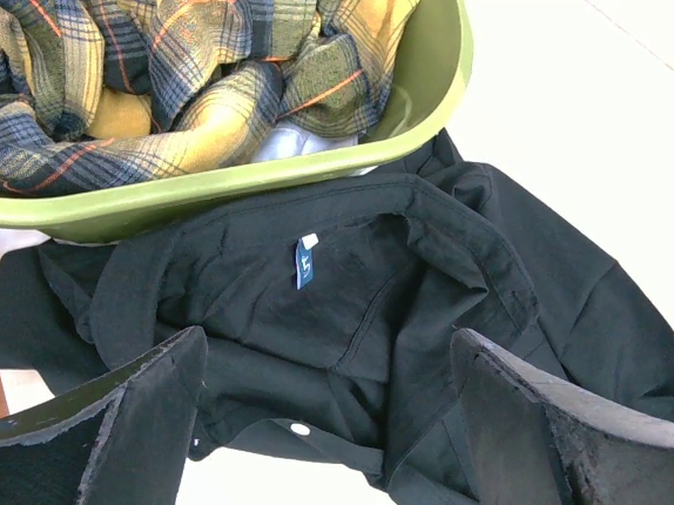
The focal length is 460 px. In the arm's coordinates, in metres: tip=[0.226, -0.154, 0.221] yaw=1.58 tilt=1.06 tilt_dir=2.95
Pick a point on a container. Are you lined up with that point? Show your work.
Container: pixel (238, 177)
Where the gripper would land if lowered straight down: (261, 347)
Error right in the image ≈ -0.026 m
Error up in the image ≈ 0.068 m
Image right, in the arm's axes = (cos(yaw), sin(yaw)) = (cos(1.58), sin(1.58)) = (-0.009, 1.000)
Image up, in the arm's axes = (-sin(yaw), cos(yaw)) = (-1.000, -0.009)
Move = error right · image right + error up · image up = -0.026 · (-0.009, 1.000) + 0.068 · (-1.000, -0.009) = (-0.068, -0.027) m
New position = tip + move = (0.226, -0.154) + (-0.068, -0.027) = (0.158, -0.181) m
Length of the move = √((-0.068)² + (-0.027)²) = 0.073 m
Lined up (within 0.02 m)? 0.073 ≥ 0.02, so no
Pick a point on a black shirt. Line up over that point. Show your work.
Black shirt: pixel (368, 294)
Where the gripper would land if lowered straight down: (261, 347)
Error right in the image ≈ 0.085 m
Error up in the image ≈ 0.040 m
Image right, in the arm's axes = (cos(yaw), sin(yaw)) = (cos(1.58), sin(1.58)) = (-0.009, 1.000)
Image up, in the arm's axes = (-sin(yaw), cos(yaw)) = (-1.000, -0.009)
Move = error right · image right + error up · image up = 0.085 · (-0.009, 1.000) + 0.040 · (-1.000, -0.009) = (-0.041, 0.085) m
New position = tip + move = (0.226, -0.154) + (-0.041, 0.085) = (0.185, -0.069) m
Length of the move = √((-0.041)² + 0.085²) = 0.094 m
Lined up to begin with (within 0.02 m)? 0.094 ≥ 0.02, so no
